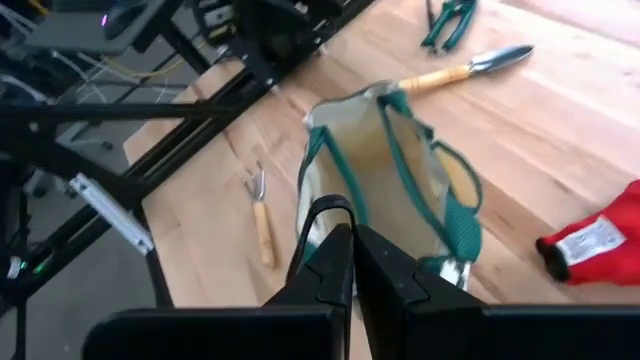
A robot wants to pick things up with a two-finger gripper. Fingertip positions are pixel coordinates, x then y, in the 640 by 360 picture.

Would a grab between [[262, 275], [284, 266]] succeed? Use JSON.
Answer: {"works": false, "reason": "slips"}

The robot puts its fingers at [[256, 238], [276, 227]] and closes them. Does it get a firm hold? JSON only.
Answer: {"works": true}

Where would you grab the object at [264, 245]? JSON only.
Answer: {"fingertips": [[255, 239], [278, 228]]}

